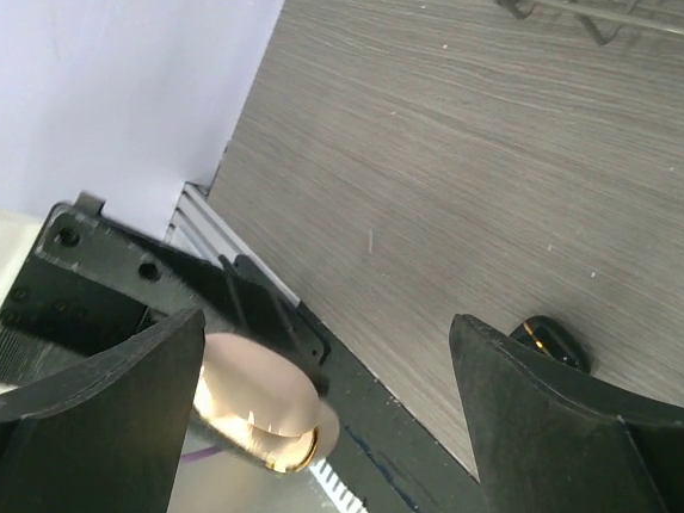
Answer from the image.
**Give me the range from the camera to the case located at 256,390. Give it in cm. Tell me briefly.**
About 14.3 cm.

**Identify the one closer to the camera: point 612,50 or point 519,44. Tell me briefly.**
That's point 612,50.

**Depth of point 617,416 from the viewer? Give it in cm. Tell me briefly.**
Somewhere near 6.4 cm.

**Of the two, point 234,133 and point 50,300, which is closest to the camera? Tell me briefly.**
Point 50,300 is the nearer one.

**Not the pixel distance, the real one: how far is the case located at 256,390 from point 17,385? Give it in cm. Tell me briefly.**
About 10.2 cm.

**the camera and point 17,385 less than 7 cm apart? (Y/N)**
N

**Estimate the true distance between point 174,439 and point 519,44. Give it in cm. Tell me briefly.**
Approximately 37.6 cm.

